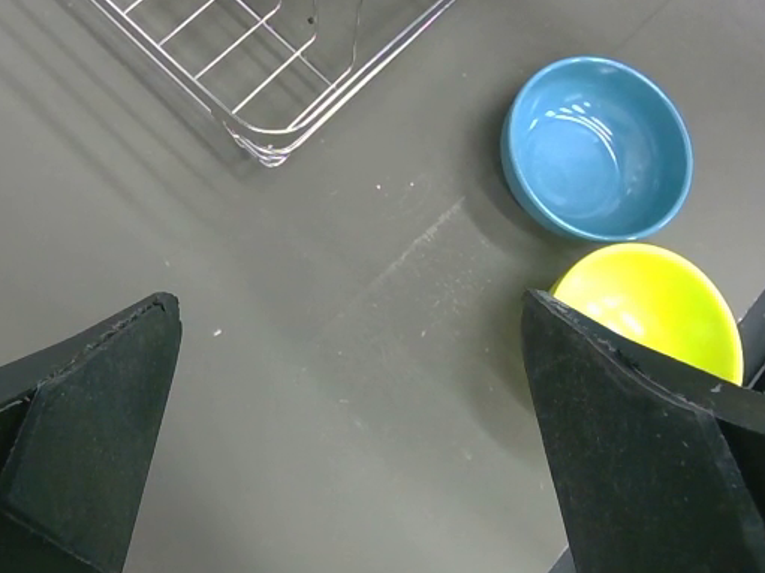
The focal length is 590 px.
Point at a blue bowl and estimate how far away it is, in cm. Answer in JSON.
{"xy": [596, 144], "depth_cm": 38.1}
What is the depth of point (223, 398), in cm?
32.2
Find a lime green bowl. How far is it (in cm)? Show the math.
Location: (639, 289)
Opposite edges: (577, 263), (739, 334)
Apparent size = √((739 − 577)² + (334 − 263)²) = 177 px
True size ≈ 9.6 cm
Depth = focal length × true size ÷ apparent size = 590 × 9.6 ÷ 177 = 32.0 cm
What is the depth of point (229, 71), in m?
0.366
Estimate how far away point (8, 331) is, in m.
0.315
